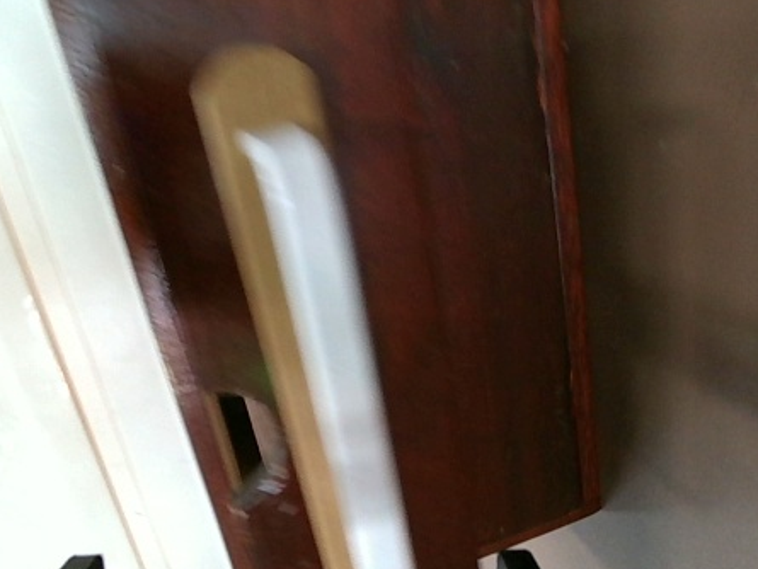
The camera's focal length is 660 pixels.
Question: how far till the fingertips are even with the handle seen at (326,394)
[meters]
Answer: 0.016 meters.

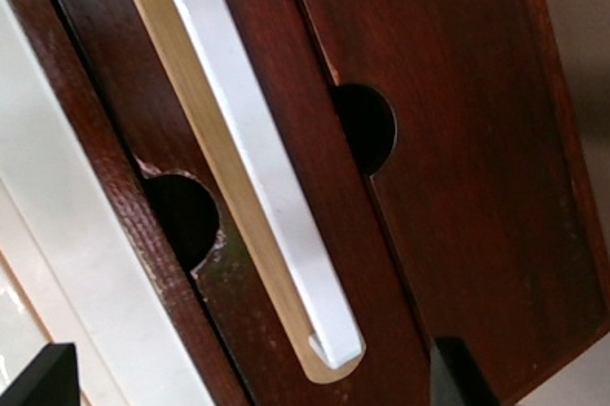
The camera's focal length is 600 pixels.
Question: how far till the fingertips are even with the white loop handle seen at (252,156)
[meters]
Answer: 0.044 meters.

